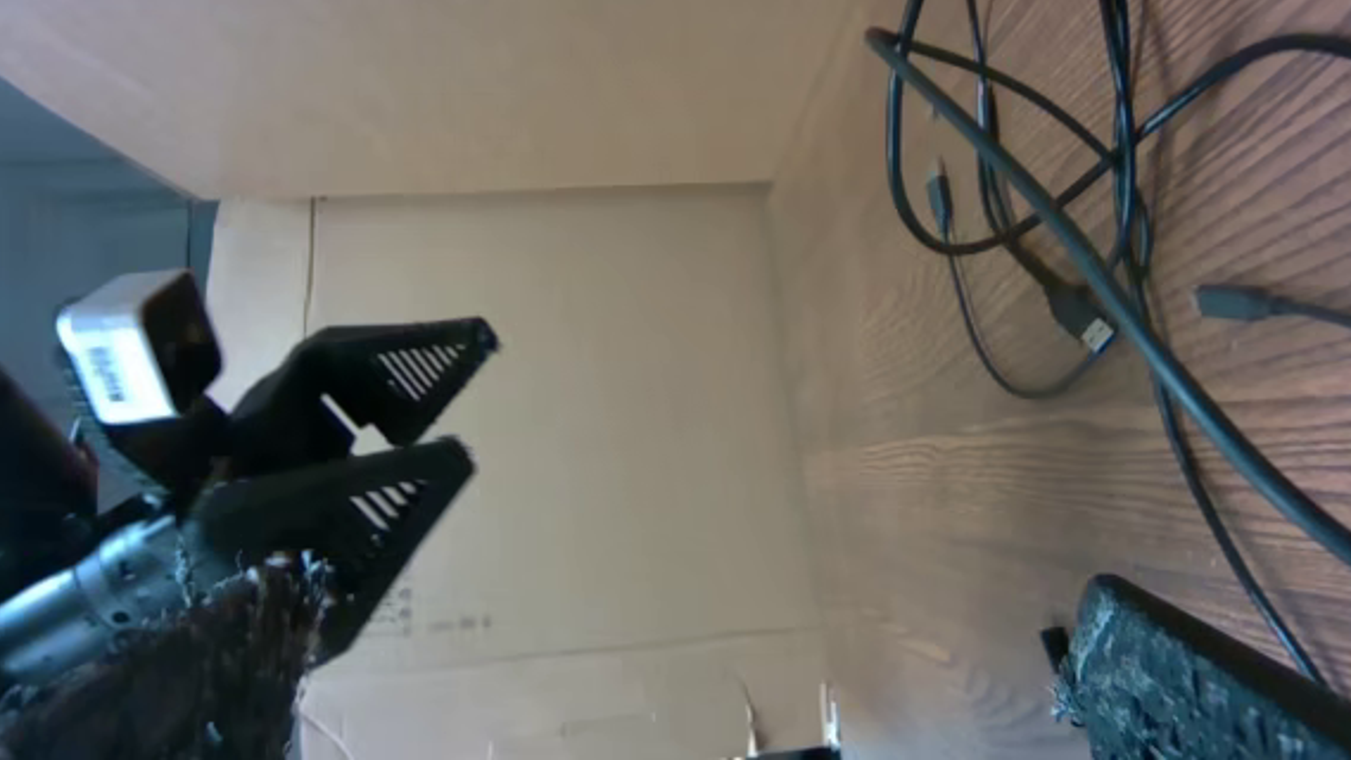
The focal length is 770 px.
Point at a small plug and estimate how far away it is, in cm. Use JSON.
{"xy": [1226, 300], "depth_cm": 27.9}
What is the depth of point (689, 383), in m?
1.10
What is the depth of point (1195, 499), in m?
0.31
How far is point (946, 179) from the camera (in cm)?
51.6
